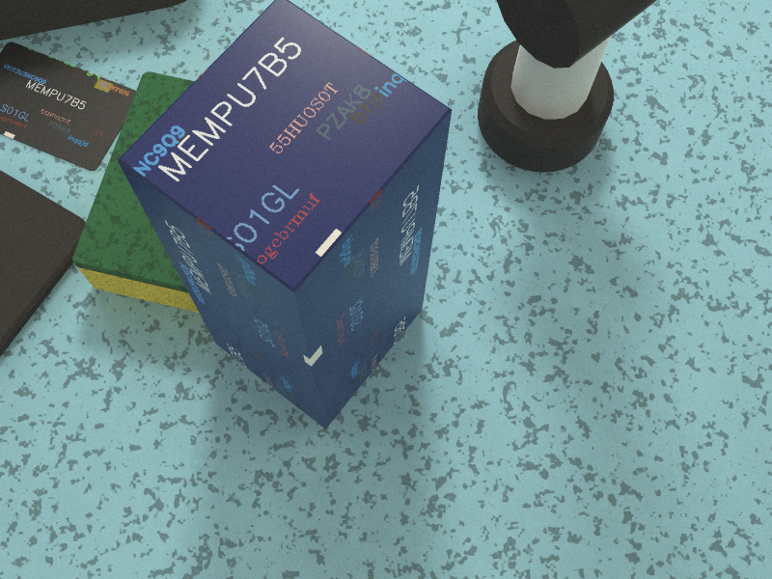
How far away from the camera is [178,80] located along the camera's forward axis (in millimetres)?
489

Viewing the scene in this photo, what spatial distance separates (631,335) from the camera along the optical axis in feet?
1.584

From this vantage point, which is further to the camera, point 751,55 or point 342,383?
point 751,55

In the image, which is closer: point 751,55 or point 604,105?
point 604,105

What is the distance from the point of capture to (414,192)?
12.80 inches

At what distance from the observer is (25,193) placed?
19.56 inches

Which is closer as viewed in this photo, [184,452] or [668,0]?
[184,452]

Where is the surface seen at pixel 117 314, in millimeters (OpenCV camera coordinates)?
(-138, 13, 483)

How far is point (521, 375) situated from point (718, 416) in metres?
0.099

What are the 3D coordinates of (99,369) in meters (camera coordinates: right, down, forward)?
(-0.144, 0.040, 0.473)

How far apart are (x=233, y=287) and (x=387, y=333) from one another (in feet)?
0.416

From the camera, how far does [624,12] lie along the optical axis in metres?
0.402

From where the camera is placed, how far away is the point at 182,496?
0.452 m

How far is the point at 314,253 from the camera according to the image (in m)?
0.282

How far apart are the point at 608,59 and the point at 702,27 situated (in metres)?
0.061

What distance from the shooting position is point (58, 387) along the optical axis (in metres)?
0.470

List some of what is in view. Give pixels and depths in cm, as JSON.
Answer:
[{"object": "box", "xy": [297, 204], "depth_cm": 28.8}]

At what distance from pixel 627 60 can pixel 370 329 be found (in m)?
0.248
